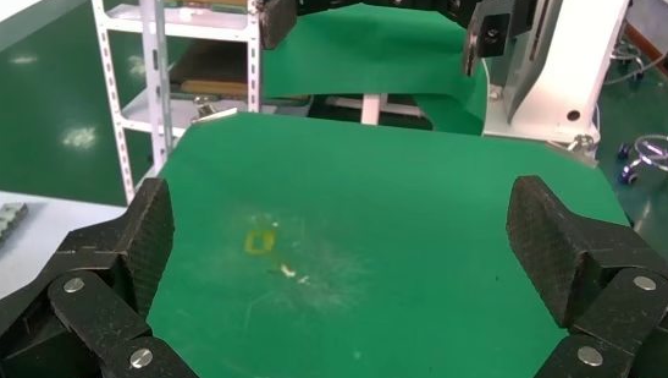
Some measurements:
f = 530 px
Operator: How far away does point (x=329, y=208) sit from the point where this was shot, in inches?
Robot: 29.9 inches
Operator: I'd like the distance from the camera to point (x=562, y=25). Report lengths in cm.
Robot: 278.6 centimetres
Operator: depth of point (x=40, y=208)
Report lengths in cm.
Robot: 95.1 centimetres
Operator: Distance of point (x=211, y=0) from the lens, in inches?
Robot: 85.2 inches
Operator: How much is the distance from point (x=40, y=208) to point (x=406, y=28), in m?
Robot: 1.238 metres
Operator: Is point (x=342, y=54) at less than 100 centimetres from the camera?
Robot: no
